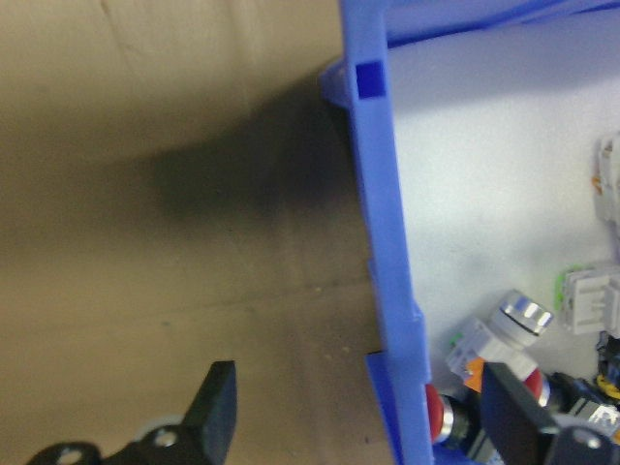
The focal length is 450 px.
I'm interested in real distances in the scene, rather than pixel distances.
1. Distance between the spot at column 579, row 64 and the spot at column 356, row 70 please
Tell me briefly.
approx 20.5cm
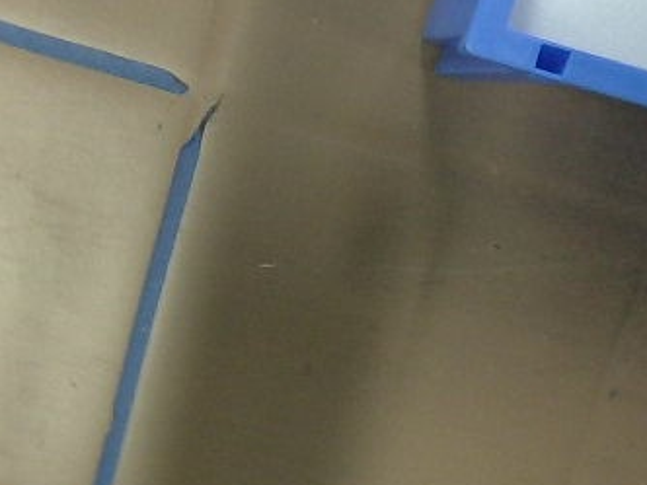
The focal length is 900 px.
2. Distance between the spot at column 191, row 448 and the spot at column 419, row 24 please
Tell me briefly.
approx 24.5cm
